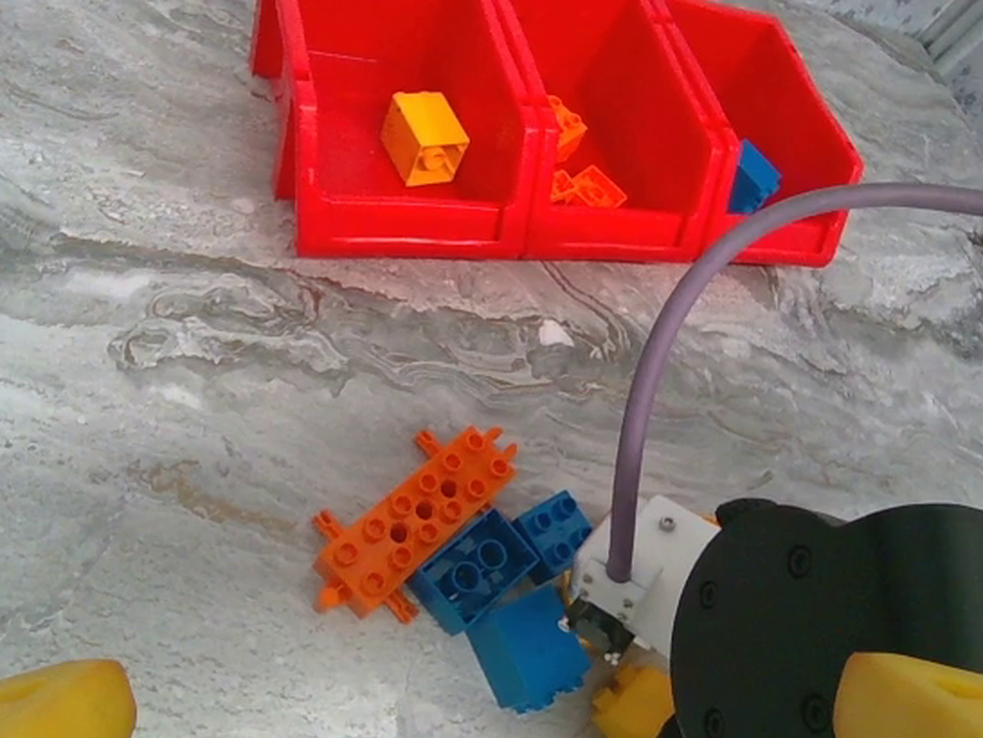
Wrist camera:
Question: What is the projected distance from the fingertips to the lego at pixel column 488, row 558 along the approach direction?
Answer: approximately 19 centimeters

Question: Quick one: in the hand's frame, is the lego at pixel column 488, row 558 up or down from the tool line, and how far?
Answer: down 11 centimeters

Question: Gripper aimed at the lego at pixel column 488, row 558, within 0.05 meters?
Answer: no

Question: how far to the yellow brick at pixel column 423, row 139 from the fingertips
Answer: approximately 35 centimeters

